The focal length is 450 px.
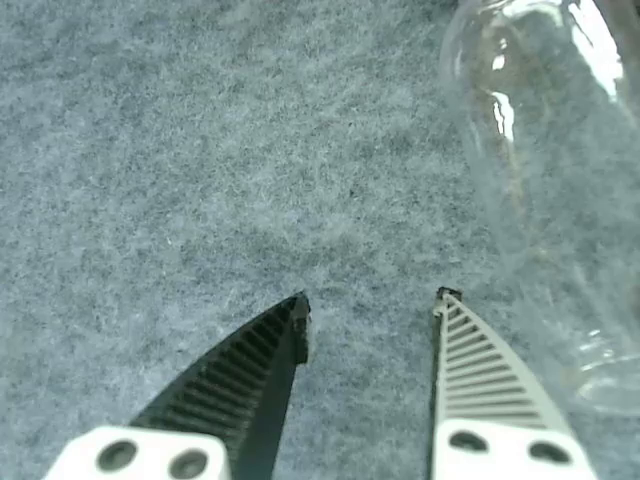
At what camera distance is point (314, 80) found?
0.14 m

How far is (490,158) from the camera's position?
0.412 ft

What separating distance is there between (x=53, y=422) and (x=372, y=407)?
11.0 cm

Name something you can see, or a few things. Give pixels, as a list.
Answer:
- clear bottle (540, 150)

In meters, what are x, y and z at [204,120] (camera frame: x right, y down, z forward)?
(-0.038, -0.039, 0.148)

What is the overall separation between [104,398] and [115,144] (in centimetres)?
8.6

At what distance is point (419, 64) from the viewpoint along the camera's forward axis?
0.13 m

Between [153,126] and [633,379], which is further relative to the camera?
[153,126]

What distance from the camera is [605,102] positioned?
0.391 feet

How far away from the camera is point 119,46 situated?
0.521 ft

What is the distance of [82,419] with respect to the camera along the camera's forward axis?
5.98 inches

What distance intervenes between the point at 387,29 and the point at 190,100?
67 mm

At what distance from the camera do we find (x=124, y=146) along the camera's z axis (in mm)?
156

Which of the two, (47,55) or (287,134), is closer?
(287,134)

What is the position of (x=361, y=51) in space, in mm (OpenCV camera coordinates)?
(13, -57, 137)

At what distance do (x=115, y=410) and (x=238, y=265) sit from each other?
64mm

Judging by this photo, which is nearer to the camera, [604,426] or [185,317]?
[604,426]

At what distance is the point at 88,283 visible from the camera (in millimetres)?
155
